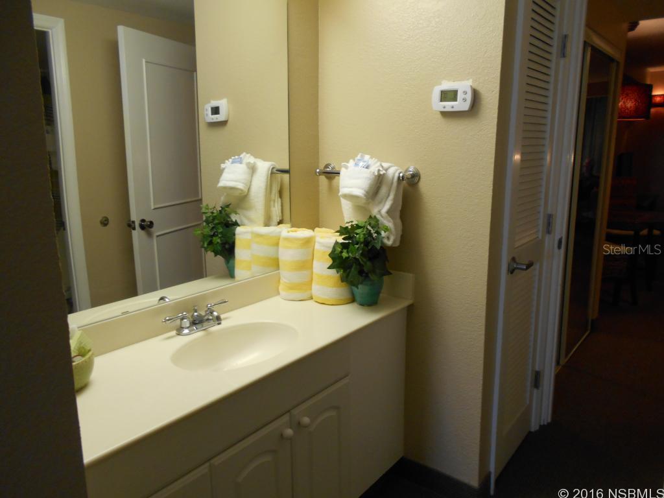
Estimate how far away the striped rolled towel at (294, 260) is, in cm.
210.9
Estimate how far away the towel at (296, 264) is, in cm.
210.9
